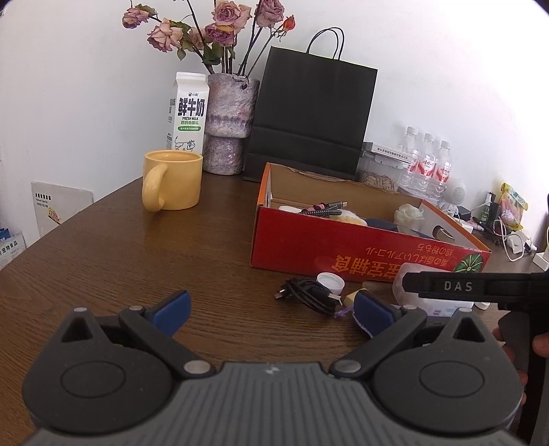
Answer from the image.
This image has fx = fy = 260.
pixel (275, 284) depth (from camera) = 254 mm.
pixel (175, 251) range from camera = 275 mm.
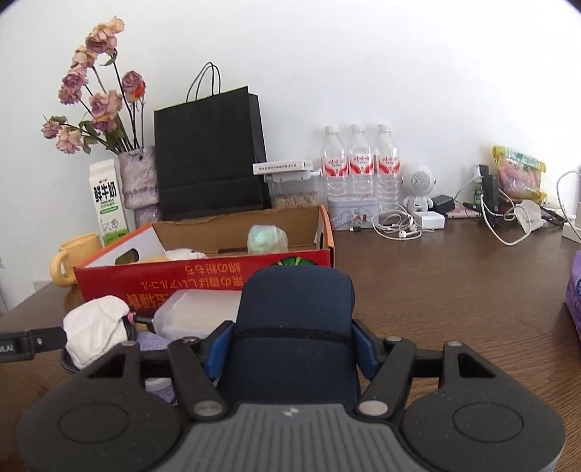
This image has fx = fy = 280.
pixel (475, 335) depth (from camera) = 209 mm.
pixel (201, 157) range from camera = 596 mm.
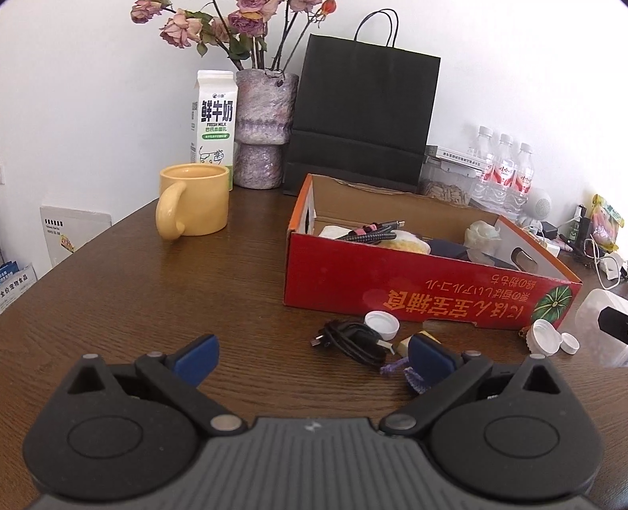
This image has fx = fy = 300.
pixel (205, 182) depth (from camera) = 333 mm.
pixel (549, 157) range from camera = 574 mm.
